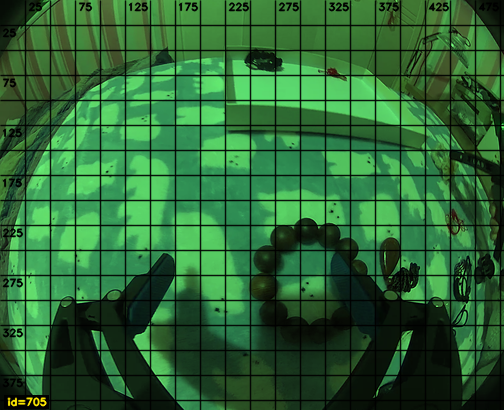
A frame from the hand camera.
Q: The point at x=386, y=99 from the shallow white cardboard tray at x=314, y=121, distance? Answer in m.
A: Looks like 0.262 metres.
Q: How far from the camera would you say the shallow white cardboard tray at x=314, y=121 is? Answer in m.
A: It's about 0.194 metres away.
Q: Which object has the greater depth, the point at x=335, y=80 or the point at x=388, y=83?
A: The point at x=388, y=83, I'd say.
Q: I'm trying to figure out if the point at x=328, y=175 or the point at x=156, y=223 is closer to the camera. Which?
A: The point at x=156, y=223 is closer.
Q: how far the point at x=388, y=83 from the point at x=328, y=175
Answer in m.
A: Just about 1.445 metres.
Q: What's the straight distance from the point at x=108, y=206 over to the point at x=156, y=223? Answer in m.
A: Roughly 0.058 metres.
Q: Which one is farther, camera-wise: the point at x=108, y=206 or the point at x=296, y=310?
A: The point at x=108, y=206, by depth.
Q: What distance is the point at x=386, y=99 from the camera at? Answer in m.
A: Roughly 0.292 metres.
